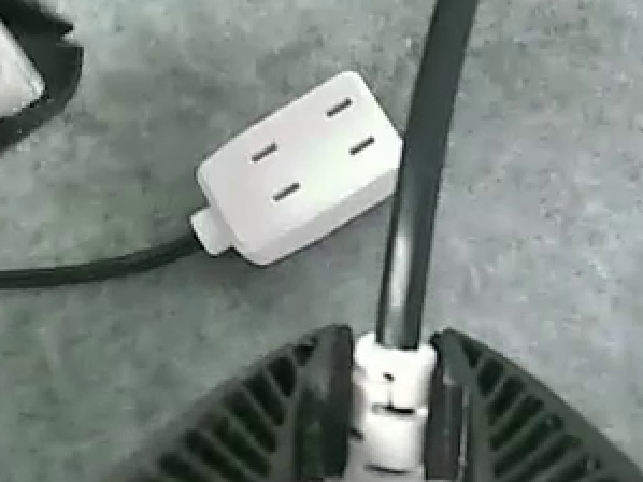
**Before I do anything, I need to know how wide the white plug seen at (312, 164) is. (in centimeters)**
3.2 centimeters.

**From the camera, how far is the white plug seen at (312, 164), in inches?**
9.4 inches.

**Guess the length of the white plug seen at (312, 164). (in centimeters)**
5.6 centimeters.

